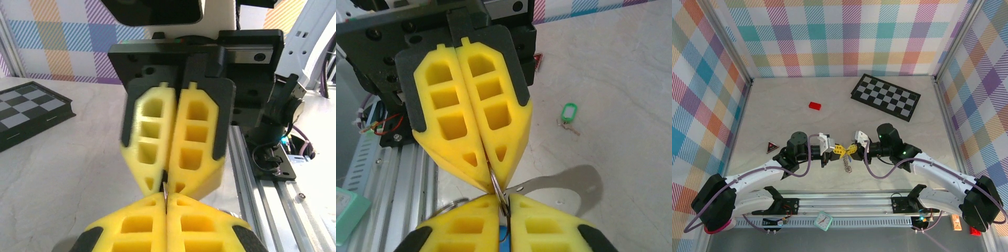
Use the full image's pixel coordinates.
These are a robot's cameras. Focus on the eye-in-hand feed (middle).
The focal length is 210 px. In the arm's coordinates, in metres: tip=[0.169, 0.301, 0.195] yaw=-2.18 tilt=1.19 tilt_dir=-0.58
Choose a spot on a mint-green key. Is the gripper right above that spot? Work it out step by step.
Mint-green key: at (568, 112)
Going straight down, the gripper lands at: (504, 204)
Offset right in the picture ≈ 0.103 m
Offset up in the picture ≈ 0.225 m
Picture right, in the arm's axes = (cos(yaw), sin(yaw)) = (cos(-2.18), sin(-2.18)) = (-0.572, -0.820)
Picture up, in the arm's axes = (-sin(yaw), cos(yaw)) = (0.820, -0.572)
Move = offset right × picture right + offset up × picture up = 0.103 × (-0.572, -0.820) + 0.225 × (0.820, -0.572) = (0.126, -0.213) m
Target = tip + move = (0.169, 0.301) + (0.126, -0.213) = (0.295, 0.088) m
Length of the move = √(0.126² + (-0.213)²) = 0.247 m
Lined up (within 0.02 m)? 0.247 ≥ 0.02, so no
